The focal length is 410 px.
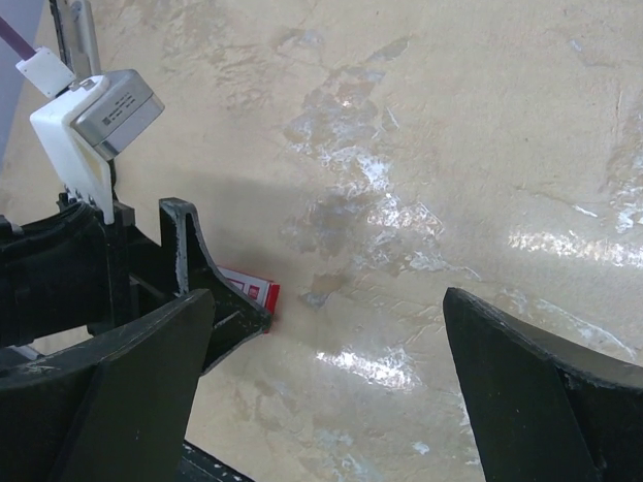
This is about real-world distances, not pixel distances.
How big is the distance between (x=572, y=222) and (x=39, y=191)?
22.64 inches

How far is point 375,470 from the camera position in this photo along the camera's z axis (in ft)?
0.825

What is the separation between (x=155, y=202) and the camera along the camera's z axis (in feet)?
1.306

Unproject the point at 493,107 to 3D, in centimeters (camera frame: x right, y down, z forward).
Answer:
(10.8, -8.3, 25.1)

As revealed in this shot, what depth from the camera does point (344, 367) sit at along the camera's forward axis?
27.3cm

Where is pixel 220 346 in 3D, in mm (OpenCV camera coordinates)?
(-63, 66, 253)

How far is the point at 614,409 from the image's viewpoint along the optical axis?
5.9cm

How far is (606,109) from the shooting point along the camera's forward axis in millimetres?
220

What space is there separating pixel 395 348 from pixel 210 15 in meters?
0.361

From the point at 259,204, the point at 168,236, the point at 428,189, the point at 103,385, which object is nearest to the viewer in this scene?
the point at 103,385

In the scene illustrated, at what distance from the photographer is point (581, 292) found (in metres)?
0.212

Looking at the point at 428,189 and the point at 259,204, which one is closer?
the point at 428,189

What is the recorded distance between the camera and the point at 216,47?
390 mm

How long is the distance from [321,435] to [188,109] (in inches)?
12.37

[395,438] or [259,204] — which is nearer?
[395,438]

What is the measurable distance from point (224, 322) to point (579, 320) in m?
0.201

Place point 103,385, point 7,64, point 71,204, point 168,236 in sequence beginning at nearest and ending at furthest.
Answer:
point 103,385, point 168,236, point 71,204, point 7,64

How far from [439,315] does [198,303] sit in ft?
0.526

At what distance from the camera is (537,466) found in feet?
0.268

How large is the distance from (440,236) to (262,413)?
0.182 meters

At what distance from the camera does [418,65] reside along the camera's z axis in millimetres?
282

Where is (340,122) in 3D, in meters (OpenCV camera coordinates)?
(0.014, -0.089, 0.306)

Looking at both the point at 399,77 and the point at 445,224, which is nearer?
the point at 445,224
